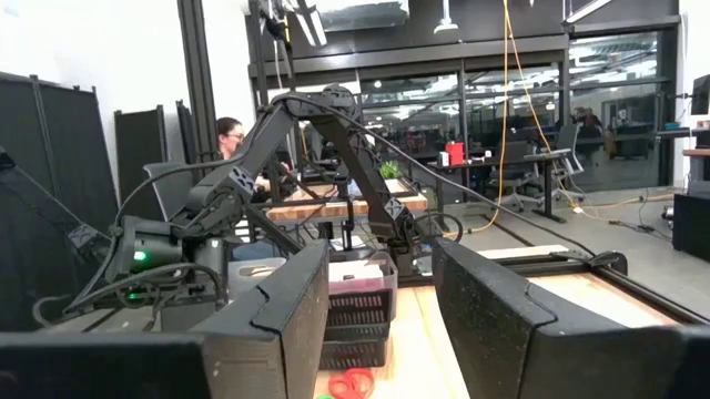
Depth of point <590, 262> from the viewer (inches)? 27 inches
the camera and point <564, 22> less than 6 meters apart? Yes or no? yes
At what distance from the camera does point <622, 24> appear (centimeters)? 463 centimeters
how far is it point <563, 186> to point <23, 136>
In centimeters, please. 554 centimeters
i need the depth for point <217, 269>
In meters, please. 0.44 meters
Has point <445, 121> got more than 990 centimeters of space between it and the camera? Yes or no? no
